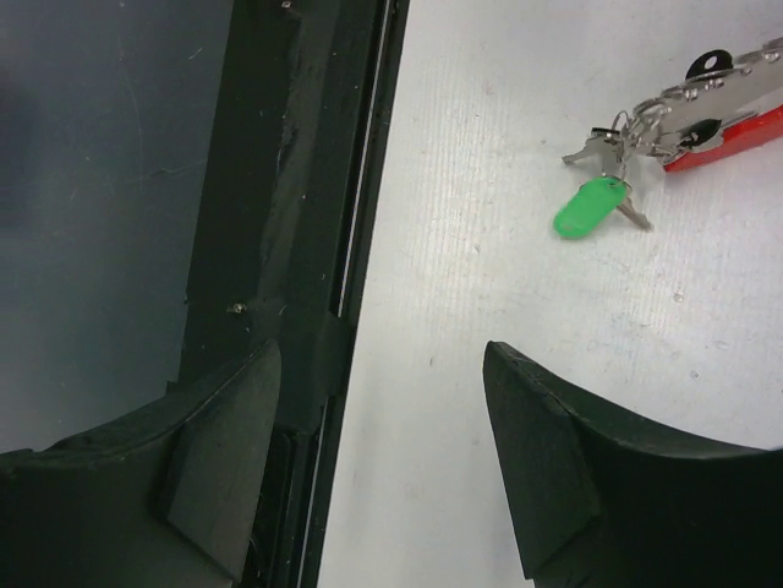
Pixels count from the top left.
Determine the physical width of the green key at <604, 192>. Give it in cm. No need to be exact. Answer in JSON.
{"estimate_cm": 2}
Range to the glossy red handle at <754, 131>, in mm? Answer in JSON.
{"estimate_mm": 240}
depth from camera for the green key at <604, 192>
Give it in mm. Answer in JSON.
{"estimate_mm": 276}
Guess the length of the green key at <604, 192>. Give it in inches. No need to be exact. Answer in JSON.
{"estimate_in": 2}
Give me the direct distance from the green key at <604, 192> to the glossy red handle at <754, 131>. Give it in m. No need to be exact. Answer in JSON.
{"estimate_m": 0.07}
